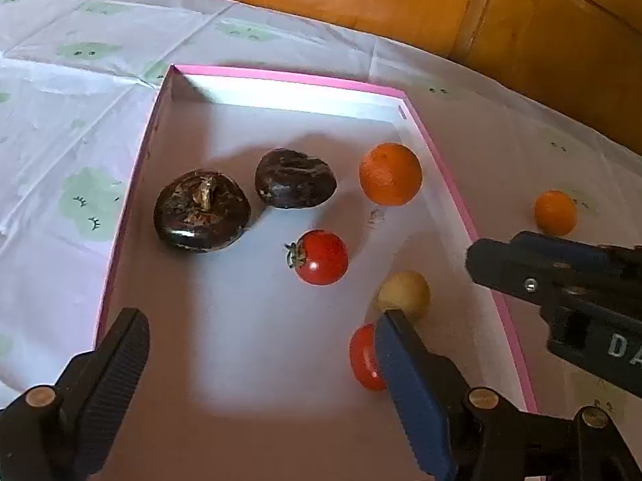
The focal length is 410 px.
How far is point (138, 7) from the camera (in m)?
0.433
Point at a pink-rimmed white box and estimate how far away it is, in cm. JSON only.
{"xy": [254, 455], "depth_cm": 14.4}
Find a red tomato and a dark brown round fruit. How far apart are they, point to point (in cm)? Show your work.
Red tomato: at (317, 256), depth ≈ 19.3 cm
Dark brown round fruit: at (202, 210), depth ≈ 19.8 cm
Offset in the image plane ≈ 5.9 cm
Depth offset = 19.8 - 19.3 = 0.5 cm
Total distance = √(offset in the image plane² + depth offset²) = √(5.9² + 0.5²) = 5.9 cm
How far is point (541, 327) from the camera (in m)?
0.209
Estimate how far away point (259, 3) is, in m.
0.495
